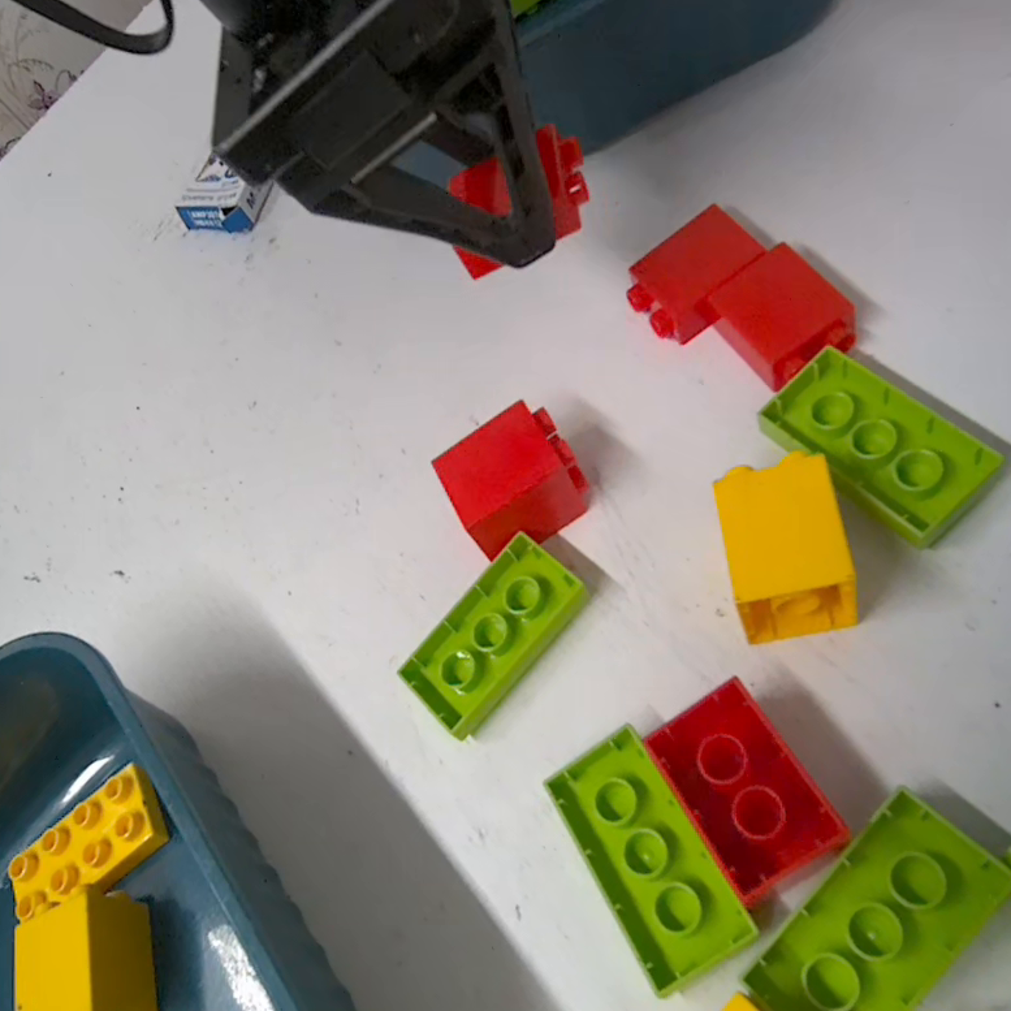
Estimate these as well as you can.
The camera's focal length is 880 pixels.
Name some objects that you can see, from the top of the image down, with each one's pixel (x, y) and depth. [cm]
green toy brick: [915, 470], 26.3 cm
yellow toy brick: [791, 566], 24.3 cm
green toy brick: [467, 665], 30.1 cm
yellow toy brick: [121, 825], 32.6 cm
green toy brick: [678, 912], 24.2 cm

